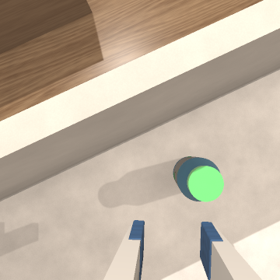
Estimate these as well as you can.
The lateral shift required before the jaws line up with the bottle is 2.8 centimeters to the right.
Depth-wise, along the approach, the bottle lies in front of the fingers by 8.7 centimeters.
